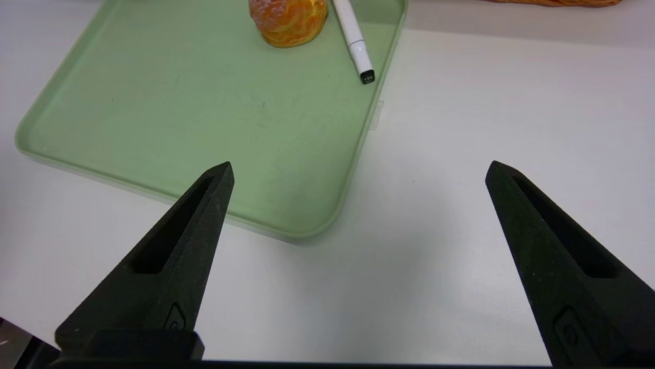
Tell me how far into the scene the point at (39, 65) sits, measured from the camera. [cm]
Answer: 41.7 cm
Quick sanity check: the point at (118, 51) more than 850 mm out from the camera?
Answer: no
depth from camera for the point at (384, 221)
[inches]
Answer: 10.0 in
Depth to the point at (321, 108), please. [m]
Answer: 0.302 m
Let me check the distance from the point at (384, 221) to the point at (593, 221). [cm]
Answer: 14.1 cm
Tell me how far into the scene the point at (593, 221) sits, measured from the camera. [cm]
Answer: 22.4 cm
